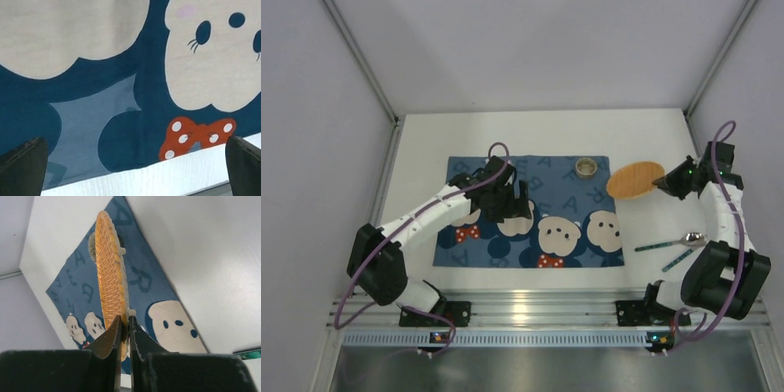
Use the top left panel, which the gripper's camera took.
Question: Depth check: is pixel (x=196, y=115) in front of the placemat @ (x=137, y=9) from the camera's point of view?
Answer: No.

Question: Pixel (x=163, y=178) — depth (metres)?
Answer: About 0.322 m.

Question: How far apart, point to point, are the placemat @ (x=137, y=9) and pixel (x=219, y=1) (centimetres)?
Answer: About 6.8 cm.

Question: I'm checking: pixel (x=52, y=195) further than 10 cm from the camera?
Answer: Yes.

